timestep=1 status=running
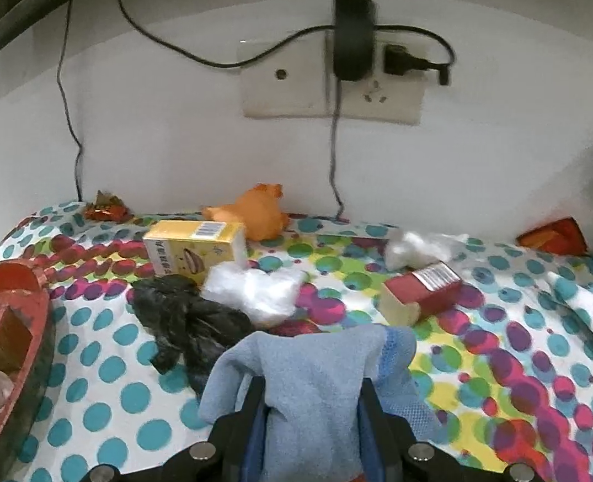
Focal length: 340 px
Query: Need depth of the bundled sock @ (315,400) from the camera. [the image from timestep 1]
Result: 0.096 m.
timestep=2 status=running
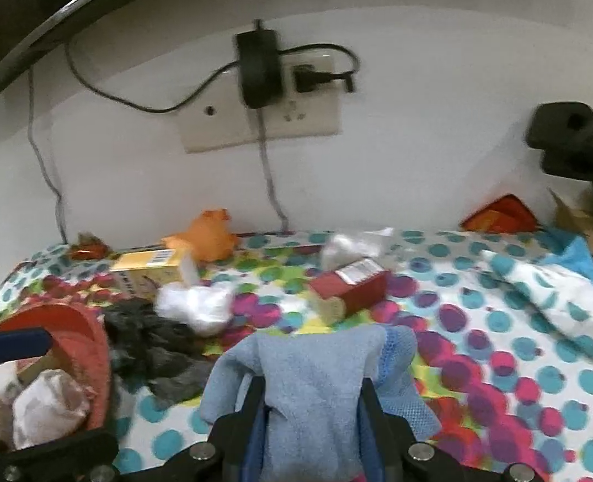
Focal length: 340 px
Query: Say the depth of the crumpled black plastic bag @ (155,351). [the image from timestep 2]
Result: 0.237 m.
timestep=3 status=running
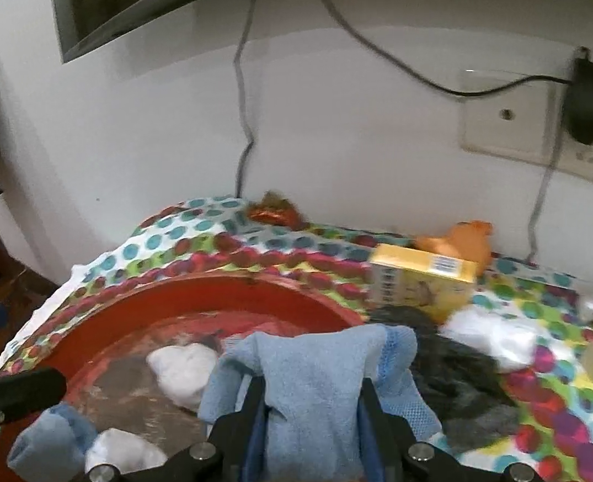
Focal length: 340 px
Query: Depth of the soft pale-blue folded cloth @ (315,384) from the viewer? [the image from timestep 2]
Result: 0.103 m.
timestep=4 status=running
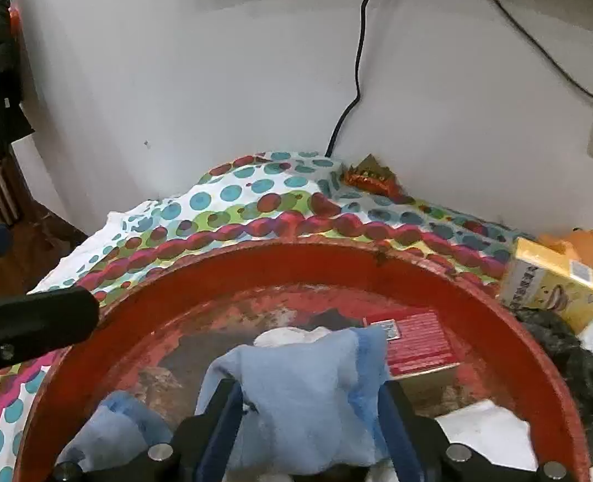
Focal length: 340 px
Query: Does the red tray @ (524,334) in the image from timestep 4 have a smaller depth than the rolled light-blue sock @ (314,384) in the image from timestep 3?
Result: No.
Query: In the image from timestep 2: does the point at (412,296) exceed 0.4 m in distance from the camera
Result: No.
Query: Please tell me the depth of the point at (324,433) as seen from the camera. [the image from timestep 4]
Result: 0.114 m.
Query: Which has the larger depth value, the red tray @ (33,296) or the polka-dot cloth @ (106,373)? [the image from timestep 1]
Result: The red tray.
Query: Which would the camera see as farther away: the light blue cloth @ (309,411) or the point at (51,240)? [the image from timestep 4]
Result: The point at (51,240).
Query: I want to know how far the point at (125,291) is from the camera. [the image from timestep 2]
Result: 0.321 m.
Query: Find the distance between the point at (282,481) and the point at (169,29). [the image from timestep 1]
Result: 0.386 m.
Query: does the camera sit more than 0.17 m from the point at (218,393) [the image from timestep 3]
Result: No.
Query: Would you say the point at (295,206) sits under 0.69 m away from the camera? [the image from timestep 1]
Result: Yes.
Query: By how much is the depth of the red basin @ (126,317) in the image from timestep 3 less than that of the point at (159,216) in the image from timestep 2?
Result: 0.133 m.
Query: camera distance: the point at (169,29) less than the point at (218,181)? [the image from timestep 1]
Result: Yes.
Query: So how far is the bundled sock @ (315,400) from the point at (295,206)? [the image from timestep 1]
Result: 0.295 m.
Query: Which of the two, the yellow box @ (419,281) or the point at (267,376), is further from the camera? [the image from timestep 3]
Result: The yellow box @ (419,281).
